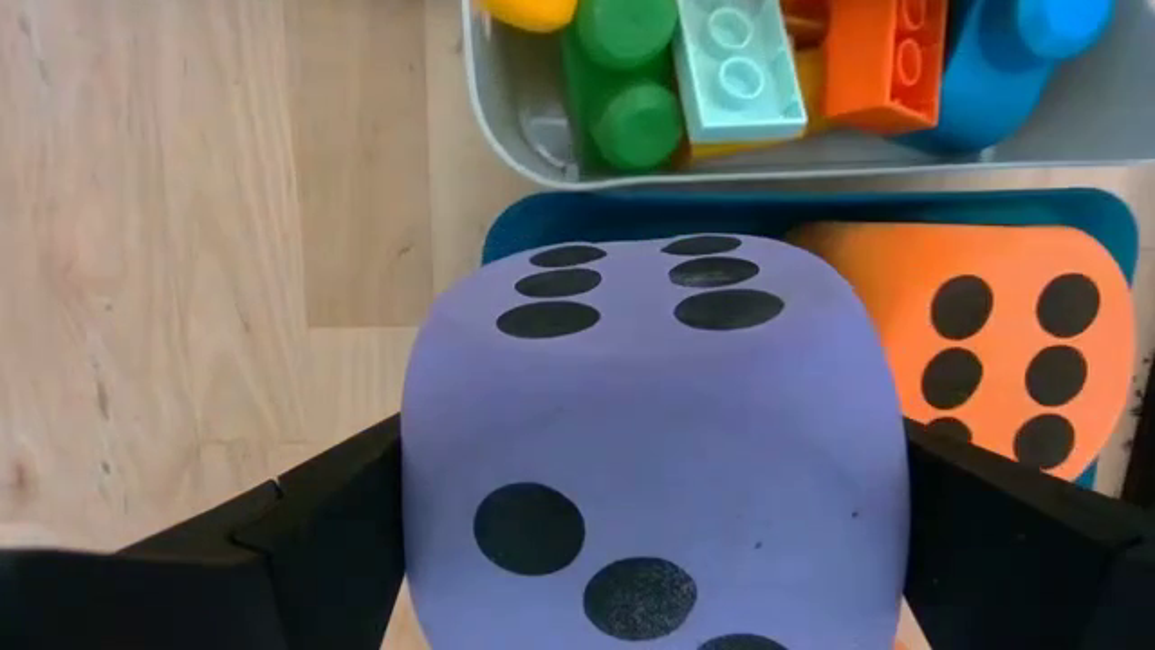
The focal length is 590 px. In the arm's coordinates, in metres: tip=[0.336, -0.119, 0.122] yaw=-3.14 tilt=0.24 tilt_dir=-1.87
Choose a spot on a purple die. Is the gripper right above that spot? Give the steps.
Purple die: pixel (656, 472)
Where the gripper would land: (636, 428)
Error right in the image ≈ -0.004 m
Error up in the image ≈ 0.006 m (as if seen from straight overhead; perspective puts the point's pixel below the landing spot)
Image right, in the arm's axes = (cos(yaw), sin(yaw)) = (cos(-3.14), sin(-3.14)) = (-1.000, -0.002)
Image up, in the arm's axes = (-sin(yaw), cos(yaw)) = (0.002, -1.000)
Move = error right · image right + error up · image up = -0.004 · (-1.000, -0.002) + 0.006 · (0.002, -1.000) = (0.004, -0.006) m
Target = tip + move = (0.336, -0.119) + (0.004, -0.006) = (0.340, -0.125) m
Length of the move = √(0.004² + (-0.006)²) = 0.007 m
Lined up (within 0.02 m)? 0.007 < 0.02, so yes
